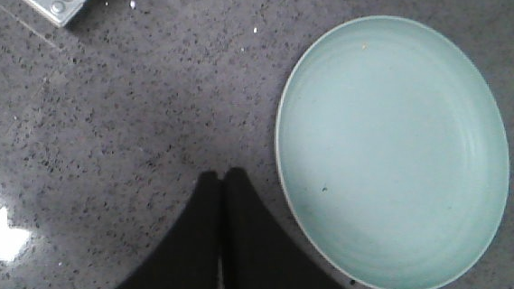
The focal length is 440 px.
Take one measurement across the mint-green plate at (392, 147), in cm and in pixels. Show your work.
Physical span ≈ 19.8 cm
Edge pixels: (348, 22), (436, 287)
Apparent span = √((436 - 348)² + (287 - 22)²) = 279 px
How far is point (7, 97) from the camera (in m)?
0.271
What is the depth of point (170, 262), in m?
0.074
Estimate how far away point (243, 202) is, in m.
0.094
